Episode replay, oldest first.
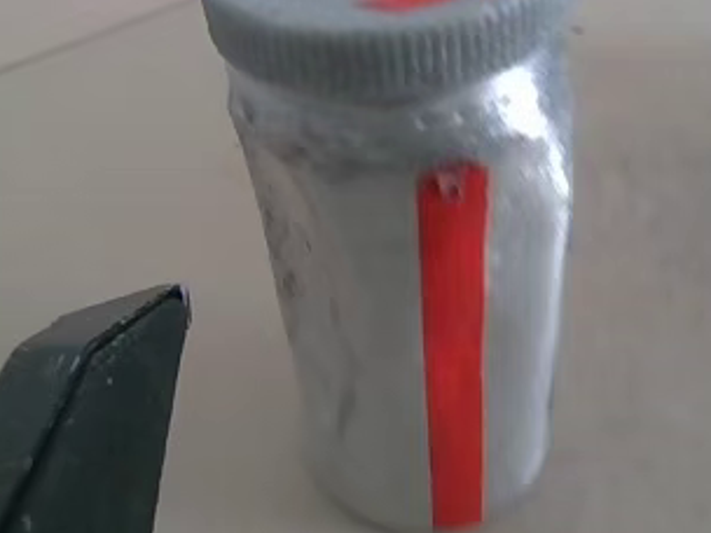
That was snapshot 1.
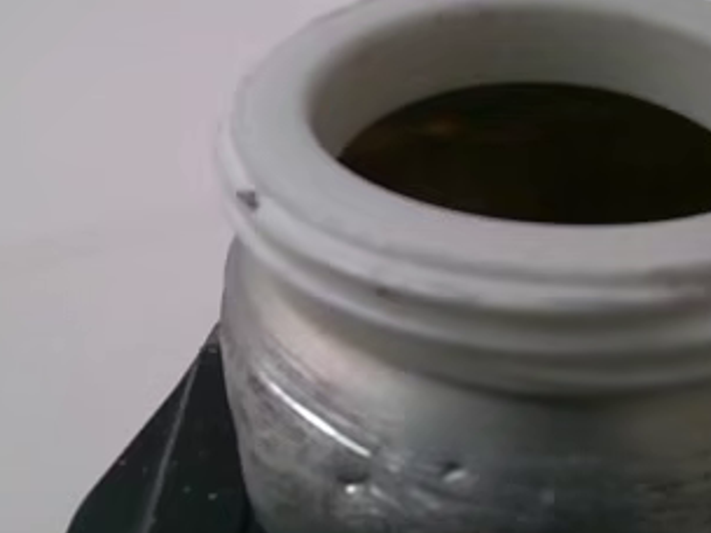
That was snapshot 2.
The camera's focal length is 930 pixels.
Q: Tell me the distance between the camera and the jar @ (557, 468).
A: approximately 5.3 cm
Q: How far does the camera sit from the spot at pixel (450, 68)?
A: approximately 6.5 cm
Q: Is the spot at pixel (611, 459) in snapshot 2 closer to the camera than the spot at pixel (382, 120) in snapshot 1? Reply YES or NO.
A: YES
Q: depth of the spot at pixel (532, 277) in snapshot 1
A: approximately 14.5 cm
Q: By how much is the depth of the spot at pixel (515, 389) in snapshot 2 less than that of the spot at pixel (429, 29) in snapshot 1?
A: 5.9 cm
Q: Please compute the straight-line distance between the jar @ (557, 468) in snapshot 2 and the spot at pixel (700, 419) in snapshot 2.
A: approximately 0.9 cm
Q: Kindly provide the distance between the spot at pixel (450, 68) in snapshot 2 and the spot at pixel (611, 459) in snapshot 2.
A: approximately 2.9 cm
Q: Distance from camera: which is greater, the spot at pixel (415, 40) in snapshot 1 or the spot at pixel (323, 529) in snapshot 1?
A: the spot at pixel (323, 529) in snapshot 1
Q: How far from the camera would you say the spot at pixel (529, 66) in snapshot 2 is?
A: approximately 6.5 cm
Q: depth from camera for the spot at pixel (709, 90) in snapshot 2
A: approximately 6.2 cm
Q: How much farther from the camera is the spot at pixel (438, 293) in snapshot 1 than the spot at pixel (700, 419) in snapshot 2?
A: 8.5 cm
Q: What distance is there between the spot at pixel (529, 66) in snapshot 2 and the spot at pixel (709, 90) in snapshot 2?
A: approximately 1.3 cm
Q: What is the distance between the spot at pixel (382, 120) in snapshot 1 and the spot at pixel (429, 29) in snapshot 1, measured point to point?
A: approximately 1.3 cm
